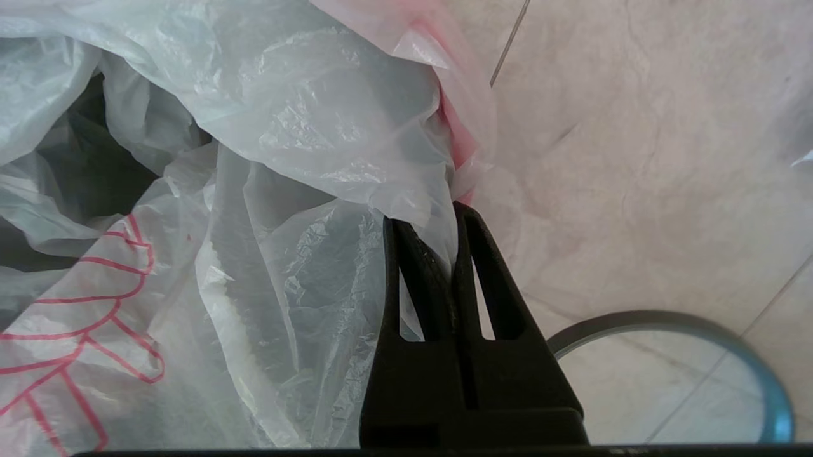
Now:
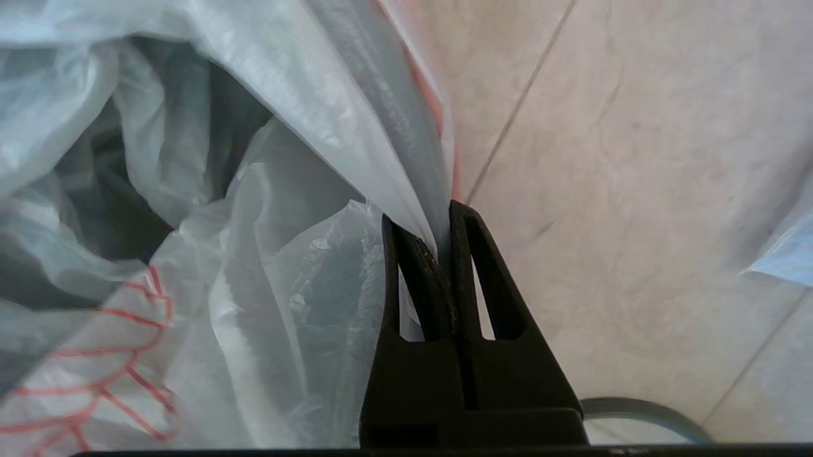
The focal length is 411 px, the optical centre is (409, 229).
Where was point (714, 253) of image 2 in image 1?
[763, 146]
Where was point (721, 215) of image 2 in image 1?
[775, 100]
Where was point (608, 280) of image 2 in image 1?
[639, 186]
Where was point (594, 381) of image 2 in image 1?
[622, 295]
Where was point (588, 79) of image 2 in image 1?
out of view
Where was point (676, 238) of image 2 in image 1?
[717, 133]
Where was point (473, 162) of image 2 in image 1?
[484, 64]
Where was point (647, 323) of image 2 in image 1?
[682, 230]
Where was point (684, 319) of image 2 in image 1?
[725, 224]
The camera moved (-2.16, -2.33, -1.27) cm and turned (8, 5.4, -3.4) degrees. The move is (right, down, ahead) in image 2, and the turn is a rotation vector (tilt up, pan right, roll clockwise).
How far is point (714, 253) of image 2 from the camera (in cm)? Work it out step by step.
In image 1: (763, 146)
Lens distortion: small
With the camera's turn undone = (763, 146) rotated by (-8, -5.4, 3.4) degrees = (698, 226)
Parallax in y = 226 − 253 = -27 px
Pixels from centre = 226 − 229 = -3 px
Depth = (focal length × move down − pixels from centre × move ahead) / parallax = (411 × (-2.33) − (-3) × (-1.27)) / (-27) = (-957.63 − 3.81) / (-27) = -961.44 / (-27) = 35.6 cm
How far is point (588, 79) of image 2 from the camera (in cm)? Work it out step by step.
In image 1: out of view, so can't triangulate
Depth by eye ≈ 32.5 cm
